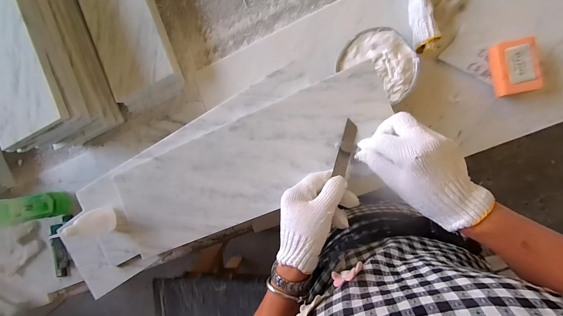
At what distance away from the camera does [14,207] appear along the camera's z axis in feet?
1.814

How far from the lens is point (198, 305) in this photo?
2.449 feet

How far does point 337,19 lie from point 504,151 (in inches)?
46.23

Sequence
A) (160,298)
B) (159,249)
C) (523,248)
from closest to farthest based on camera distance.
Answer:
1. (523,248)
2. (159,249)
3. (160,298)

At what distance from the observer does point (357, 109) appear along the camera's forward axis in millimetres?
351

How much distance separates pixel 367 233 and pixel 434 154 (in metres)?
0.196

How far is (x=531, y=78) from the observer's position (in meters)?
0.431

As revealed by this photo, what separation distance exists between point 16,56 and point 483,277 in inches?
30.33

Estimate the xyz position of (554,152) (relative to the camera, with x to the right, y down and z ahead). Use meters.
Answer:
(1.258, -0.025, 1.150)

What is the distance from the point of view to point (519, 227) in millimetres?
257

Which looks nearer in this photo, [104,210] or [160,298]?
[104,210]

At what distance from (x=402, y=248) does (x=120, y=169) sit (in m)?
0.448

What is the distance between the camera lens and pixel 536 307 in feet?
0.584

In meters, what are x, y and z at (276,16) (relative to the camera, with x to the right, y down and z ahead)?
(-0.010, -0.313, 0.551)

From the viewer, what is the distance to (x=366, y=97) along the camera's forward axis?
1.139ft

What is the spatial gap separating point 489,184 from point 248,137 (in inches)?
50.61

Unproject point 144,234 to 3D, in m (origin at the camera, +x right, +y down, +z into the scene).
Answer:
(-0.232, 0.131, 0.423)

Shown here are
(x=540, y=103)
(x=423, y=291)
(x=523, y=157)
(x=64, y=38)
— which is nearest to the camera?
(x=423, y=291)

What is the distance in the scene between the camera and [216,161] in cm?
38.5

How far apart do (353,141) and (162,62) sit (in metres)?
0.435

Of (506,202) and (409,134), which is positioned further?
(506,202)

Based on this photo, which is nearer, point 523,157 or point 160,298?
point 160,298

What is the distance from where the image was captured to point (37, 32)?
1.616ft
